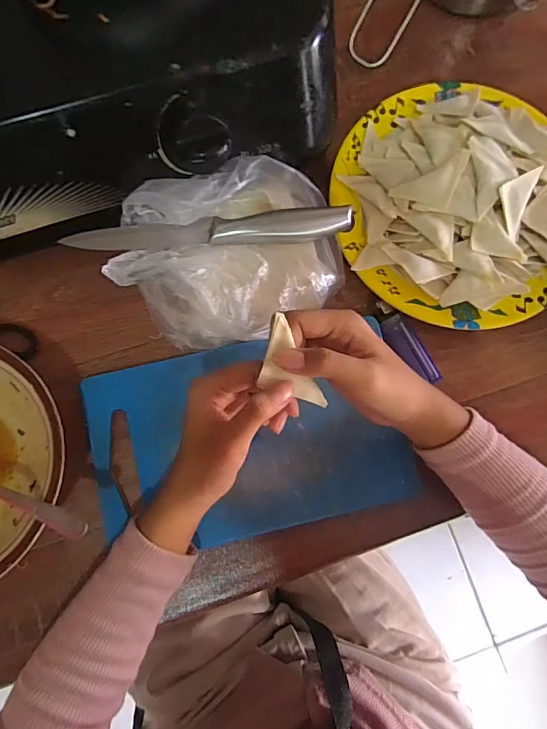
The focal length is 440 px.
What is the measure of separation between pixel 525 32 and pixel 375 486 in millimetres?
451

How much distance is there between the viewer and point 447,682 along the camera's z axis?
1.368ft

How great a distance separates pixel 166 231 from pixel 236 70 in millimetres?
119

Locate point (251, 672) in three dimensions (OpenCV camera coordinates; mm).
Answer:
(-19, 269, 378)

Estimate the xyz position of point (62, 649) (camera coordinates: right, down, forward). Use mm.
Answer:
(-133, 179, 268)

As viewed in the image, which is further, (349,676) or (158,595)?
(349,676)

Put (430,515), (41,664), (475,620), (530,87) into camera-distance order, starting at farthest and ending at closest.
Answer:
(475,620) → (530,87) → (430,515) → (41,664)

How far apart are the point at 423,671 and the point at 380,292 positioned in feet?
1.152

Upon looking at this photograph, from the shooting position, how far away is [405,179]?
1.216 feet

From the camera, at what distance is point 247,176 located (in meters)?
0.325

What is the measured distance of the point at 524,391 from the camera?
14.80 inches

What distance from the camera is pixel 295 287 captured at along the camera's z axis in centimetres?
33.7

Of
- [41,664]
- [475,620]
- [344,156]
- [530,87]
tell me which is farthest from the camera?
[475,620]

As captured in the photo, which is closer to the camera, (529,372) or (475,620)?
(529,372)

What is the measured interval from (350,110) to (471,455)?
1.051ft

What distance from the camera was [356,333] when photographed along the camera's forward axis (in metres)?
0.279

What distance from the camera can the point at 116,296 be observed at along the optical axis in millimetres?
369

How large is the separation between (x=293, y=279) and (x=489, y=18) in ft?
1.147

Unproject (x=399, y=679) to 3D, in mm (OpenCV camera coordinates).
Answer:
(115, 287, 400)

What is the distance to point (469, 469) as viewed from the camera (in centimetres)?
30.2

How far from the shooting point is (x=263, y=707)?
1.175 feet

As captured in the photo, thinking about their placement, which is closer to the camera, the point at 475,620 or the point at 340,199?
the point at 340,199

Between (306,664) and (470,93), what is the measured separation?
0.519m
